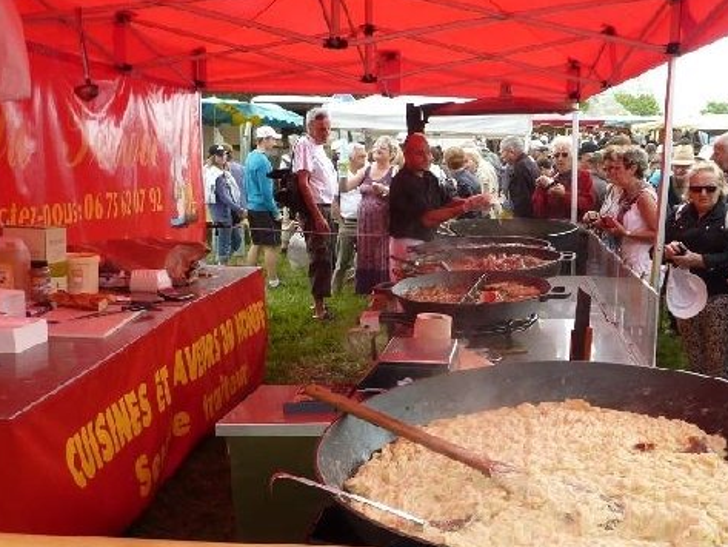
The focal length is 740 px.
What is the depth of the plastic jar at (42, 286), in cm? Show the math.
Edge pixels: (41, 261), (40, 305)
Real size ≈ 25.2 cm
Size in the image = √((41 - 40)² + (305 - 261)²) = 44 px
Distance from the camera = focal length · real size / size in the image = 740 · 25.2 / 44 = 423.8 cm
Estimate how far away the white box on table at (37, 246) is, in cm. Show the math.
Edge pixels: (3, 233), (67, 233)
Real size ≈ 36.7 cm
Size in the image = 67 - 3 = 64 px
Distance from the camera = focal length · real size / size in the image = 740 · 36.7 / 64 = 424.3 cm
